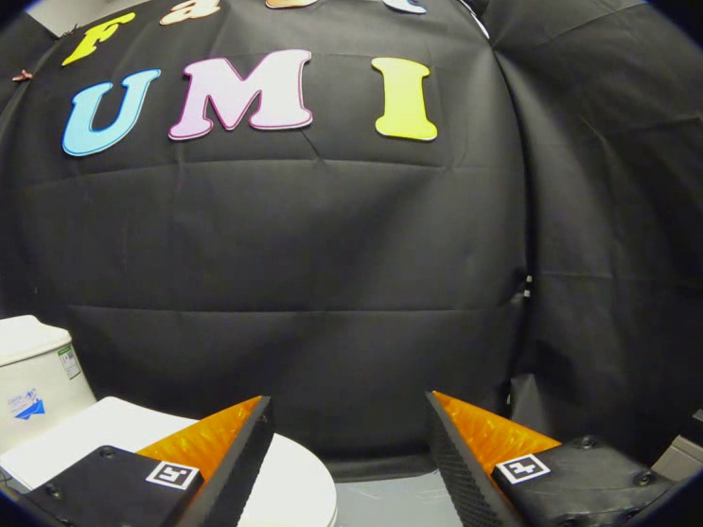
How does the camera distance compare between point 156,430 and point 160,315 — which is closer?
point 156,430

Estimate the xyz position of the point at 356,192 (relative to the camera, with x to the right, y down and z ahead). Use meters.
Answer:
(0.011, -0.191, 0.701)

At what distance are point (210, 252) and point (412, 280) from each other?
0.488 m

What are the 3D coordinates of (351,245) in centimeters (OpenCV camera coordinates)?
(0.0, -4.8, 70.7)

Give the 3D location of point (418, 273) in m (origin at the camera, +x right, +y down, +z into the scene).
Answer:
(0.163, 0.029, 0.727)

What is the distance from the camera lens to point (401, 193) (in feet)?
2.338

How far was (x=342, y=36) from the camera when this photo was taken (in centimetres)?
65.6

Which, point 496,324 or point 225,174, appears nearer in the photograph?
point 225,174

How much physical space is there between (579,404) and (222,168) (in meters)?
1.135

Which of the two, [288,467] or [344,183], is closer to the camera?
[288,467]

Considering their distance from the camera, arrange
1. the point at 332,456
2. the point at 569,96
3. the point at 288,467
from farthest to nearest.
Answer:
1. the point at 332,456
2. the point at 569,96
3. the point at 288,467

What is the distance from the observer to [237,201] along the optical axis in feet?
2.188

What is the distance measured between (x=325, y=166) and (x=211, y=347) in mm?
575

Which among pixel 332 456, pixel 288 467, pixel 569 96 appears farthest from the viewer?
pixel 332 456

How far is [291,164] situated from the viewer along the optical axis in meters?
0.677

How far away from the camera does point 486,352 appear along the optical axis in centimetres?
77.1

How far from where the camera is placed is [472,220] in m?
0.734

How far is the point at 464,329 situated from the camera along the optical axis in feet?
2.473

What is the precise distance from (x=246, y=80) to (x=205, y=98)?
121 millimetres

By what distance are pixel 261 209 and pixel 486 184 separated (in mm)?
581

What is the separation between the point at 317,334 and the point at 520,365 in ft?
2.030

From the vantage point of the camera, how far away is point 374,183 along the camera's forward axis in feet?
2.308

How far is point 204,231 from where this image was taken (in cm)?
65.9
